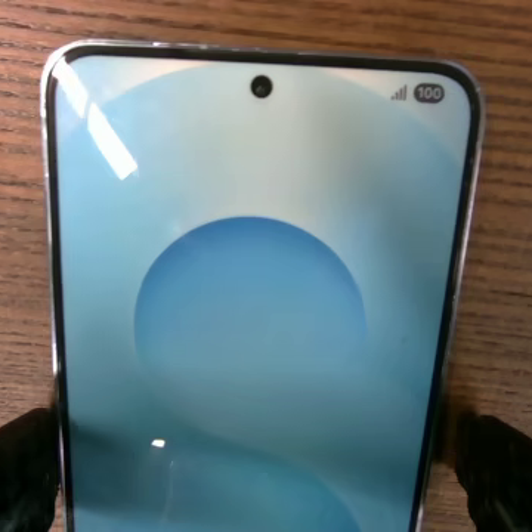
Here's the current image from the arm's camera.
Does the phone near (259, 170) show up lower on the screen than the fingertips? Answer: No.
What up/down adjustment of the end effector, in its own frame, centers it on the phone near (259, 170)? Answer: 0.051 metres up.
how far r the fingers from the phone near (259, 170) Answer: 0.052 metres.
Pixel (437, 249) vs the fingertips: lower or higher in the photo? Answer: Higher.
